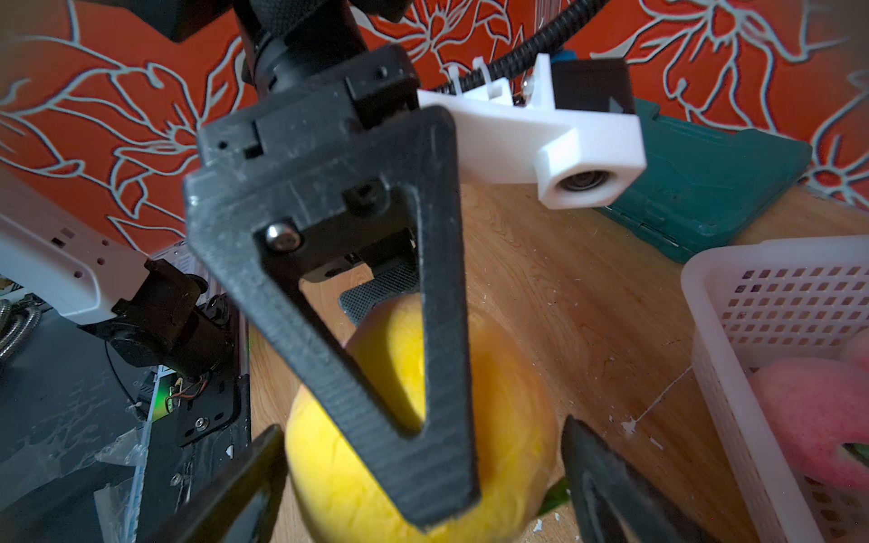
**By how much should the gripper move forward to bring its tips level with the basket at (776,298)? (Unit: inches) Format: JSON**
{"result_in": 5.8}

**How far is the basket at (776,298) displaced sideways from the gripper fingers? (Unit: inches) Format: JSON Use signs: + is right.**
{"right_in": 11.1}

